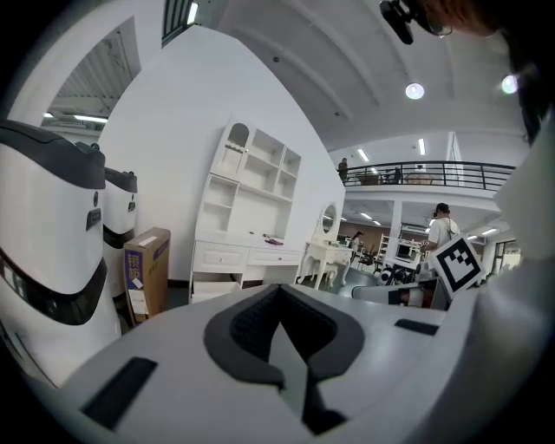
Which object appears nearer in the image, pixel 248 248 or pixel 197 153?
pixel 248 248

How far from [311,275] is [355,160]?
5.095 meters

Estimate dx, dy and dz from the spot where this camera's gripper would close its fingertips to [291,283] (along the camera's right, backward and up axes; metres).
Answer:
(0.152, -1.215, -0.600)

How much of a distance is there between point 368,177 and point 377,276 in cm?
356.6

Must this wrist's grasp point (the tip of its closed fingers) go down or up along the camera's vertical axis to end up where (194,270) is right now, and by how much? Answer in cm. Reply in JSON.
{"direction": "down", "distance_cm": 26.3}

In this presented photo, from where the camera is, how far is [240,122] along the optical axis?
1.096m

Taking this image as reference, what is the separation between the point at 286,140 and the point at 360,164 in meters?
4.729

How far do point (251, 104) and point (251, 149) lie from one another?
2.092 ft

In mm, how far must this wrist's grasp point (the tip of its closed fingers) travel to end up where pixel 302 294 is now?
24

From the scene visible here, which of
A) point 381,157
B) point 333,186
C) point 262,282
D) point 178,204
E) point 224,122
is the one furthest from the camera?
point 381,157

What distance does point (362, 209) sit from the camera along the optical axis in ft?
17.046

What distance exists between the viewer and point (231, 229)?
1449 millimetres

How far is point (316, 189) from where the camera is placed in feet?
7.134

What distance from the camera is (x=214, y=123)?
1142 millimetres

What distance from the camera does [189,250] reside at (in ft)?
3.913

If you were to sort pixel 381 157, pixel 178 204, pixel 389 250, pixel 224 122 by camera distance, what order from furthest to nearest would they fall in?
pixel 381 157 > pixel 389 250 > pixel 224 122 > pixel 178 204

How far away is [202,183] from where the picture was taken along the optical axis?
1.185 metres

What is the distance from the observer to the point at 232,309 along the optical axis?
0.068 meters

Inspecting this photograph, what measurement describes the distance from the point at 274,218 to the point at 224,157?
0.980m

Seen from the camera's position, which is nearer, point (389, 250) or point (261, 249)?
point (261, 249)

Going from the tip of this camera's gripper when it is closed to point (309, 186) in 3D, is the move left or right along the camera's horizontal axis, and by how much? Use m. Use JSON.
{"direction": "right", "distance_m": 0.516}

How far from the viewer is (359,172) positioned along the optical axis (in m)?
4.309

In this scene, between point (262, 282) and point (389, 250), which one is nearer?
point (262, 282)

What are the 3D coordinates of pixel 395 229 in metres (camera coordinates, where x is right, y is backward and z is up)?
(3.466, -3.081, -0.207)

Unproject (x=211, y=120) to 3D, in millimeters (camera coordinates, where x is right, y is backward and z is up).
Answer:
(-708, -1116, 1095)

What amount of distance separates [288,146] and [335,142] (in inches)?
173.68

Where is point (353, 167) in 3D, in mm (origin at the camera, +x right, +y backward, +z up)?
(2958, -4441, 2116)
